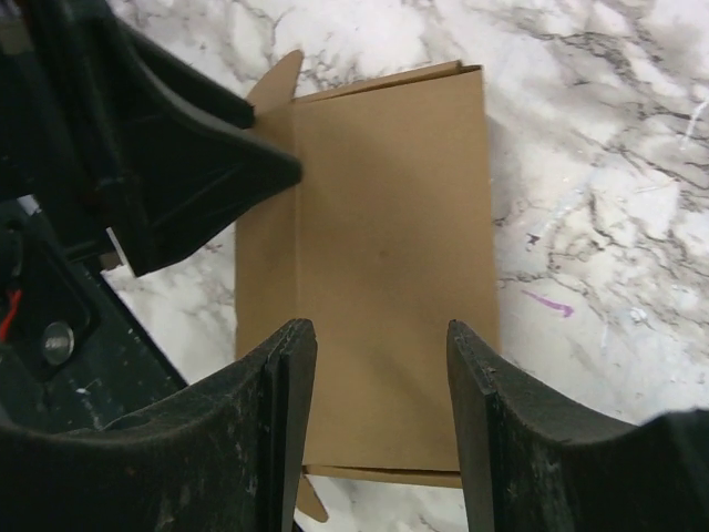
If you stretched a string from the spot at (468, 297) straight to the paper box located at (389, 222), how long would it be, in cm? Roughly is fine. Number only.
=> 5
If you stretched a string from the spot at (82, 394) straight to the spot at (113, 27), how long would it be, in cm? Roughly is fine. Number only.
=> 29
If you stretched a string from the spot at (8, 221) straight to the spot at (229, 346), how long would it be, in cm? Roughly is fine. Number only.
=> 21
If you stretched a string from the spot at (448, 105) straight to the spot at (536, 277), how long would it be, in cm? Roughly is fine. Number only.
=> 10
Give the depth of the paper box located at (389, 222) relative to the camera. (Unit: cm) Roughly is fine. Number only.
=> 22
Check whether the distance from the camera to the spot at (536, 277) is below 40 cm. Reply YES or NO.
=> YES
